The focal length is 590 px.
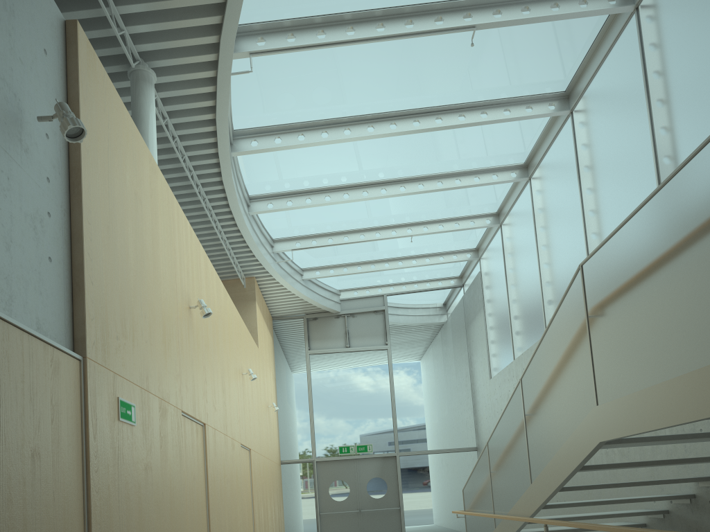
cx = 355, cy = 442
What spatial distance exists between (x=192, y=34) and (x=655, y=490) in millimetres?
6290

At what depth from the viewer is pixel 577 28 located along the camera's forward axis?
6522 mm

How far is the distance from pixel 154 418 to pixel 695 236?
3662mm

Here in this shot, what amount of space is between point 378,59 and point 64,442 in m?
5.80

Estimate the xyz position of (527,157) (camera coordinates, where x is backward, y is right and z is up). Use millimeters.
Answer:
(-9159, 2690, 4429)

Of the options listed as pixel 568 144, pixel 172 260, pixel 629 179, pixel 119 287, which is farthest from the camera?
pixel 568 144

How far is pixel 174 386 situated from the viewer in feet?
16.7

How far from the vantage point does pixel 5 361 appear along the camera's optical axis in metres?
2.55

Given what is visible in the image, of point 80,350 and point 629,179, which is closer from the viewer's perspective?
point 80,350

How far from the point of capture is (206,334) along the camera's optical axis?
6.56 m

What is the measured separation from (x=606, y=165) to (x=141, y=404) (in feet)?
19.7

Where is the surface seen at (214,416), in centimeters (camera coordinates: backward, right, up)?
(-670, -160, 29)

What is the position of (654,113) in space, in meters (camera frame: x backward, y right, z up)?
(-5.83, 2.97, 3.25)

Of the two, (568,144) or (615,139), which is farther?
(568,144)

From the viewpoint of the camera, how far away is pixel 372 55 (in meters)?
6.48

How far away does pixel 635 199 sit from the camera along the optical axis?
6.30 meters

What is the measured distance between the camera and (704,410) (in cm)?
281

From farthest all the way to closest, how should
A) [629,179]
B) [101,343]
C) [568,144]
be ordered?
1. [568,144]
2. [629,179]
3. [101,343]

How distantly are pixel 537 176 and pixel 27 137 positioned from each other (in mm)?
7995

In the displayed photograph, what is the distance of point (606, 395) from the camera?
3.86 metres

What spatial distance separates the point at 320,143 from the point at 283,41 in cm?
173

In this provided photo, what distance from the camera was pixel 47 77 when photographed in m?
3.23

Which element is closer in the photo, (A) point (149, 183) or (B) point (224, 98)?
(A) point (149, 183)
